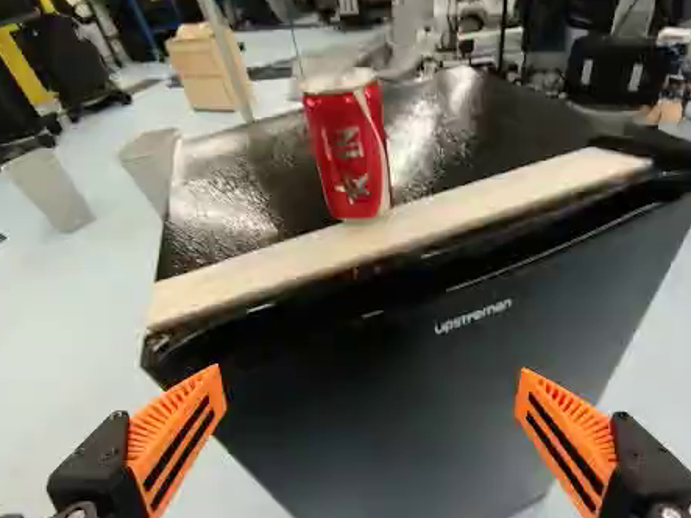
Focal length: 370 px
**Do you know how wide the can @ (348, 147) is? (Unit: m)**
0.055

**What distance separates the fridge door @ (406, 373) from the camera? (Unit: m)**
0.334

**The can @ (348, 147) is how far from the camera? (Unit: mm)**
269

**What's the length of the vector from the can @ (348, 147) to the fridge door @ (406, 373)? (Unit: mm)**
194

